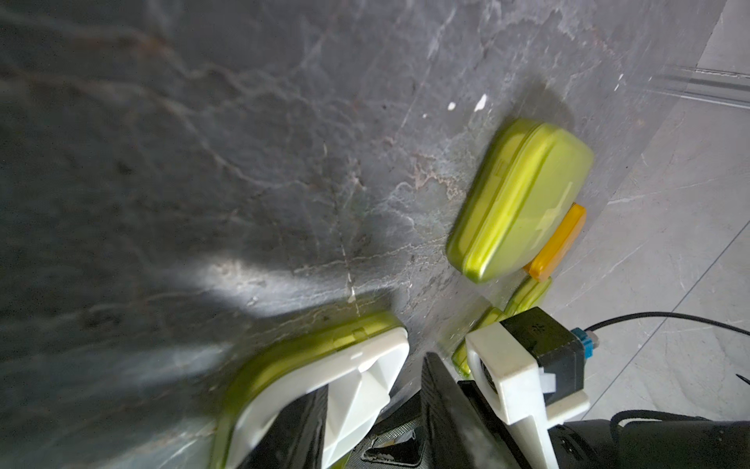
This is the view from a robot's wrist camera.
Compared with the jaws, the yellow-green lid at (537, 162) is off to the right.
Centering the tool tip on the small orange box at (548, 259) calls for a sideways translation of 0.151 m right.
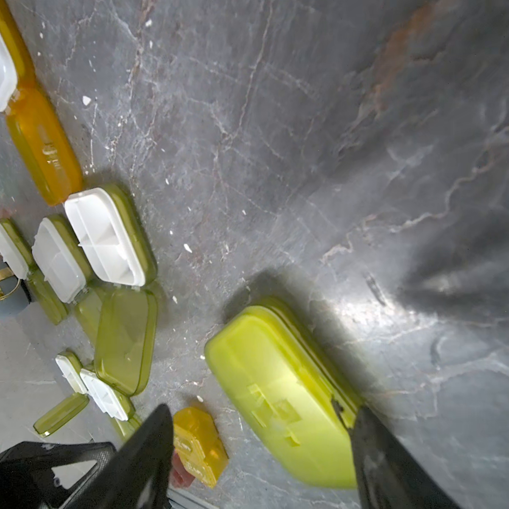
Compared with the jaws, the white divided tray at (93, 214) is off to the left.
